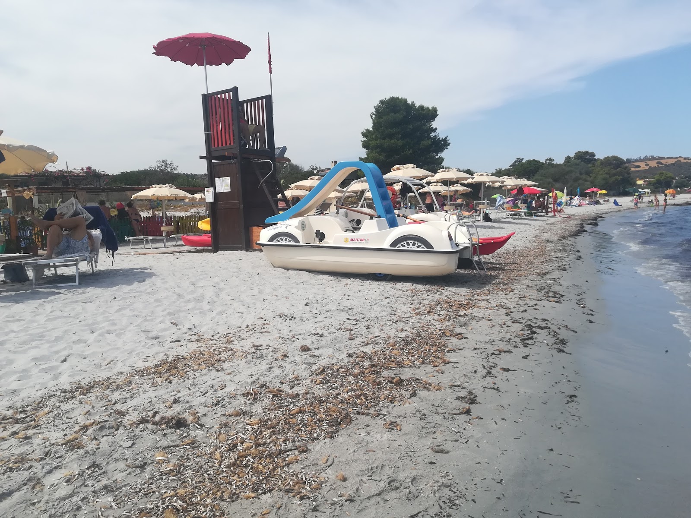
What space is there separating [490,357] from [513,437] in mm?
1468

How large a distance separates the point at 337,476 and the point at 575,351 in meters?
3.52

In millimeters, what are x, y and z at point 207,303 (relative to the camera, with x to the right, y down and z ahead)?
(-1892, 607, 6273)

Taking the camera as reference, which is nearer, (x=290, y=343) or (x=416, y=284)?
(x=290, y=343)

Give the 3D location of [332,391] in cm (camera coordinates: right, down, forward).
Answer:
(-10, 107, 370)

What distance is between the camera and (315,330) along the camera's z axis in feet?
17.1

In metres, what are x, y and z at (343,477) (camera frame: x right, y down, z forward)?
(-0.01, 1.24, 2.61)

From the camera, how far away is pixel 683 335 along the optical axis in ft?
19.3

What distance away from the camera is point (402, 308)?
629cm

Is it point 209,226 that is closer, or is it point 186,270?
point 186,270

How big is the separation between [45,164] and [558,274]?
35.0 feet

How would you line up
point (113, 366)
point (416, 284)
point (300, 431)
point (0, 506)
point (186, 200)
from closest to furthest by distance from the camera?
1. point (0, 506)
2. point (300, 431)
3. point (113, 366)
4. point (416, 284)
5. point (186, 200)

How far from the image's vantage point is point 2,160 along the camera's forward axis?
313 inches

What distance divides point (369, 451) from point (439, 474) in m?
0.45

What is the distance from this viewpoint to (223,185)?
38.5 feet

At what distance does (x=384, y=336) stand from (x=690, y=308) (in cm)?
556

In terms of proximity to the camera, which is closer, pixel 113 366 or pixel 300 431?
pixel 300 431

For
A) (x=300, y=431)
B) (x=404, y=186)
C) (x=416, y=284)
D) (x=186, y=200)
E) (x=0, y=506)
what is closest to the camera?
(x=0, y=506)

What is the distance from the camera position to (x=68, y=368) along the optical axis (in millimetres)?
4047

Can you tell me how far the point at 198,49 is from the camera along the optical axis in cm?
1198

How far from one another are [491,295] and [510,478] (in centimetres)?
485

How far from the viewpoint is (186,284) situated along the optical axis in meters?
7.29

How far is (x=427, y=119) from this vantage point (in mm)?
47281
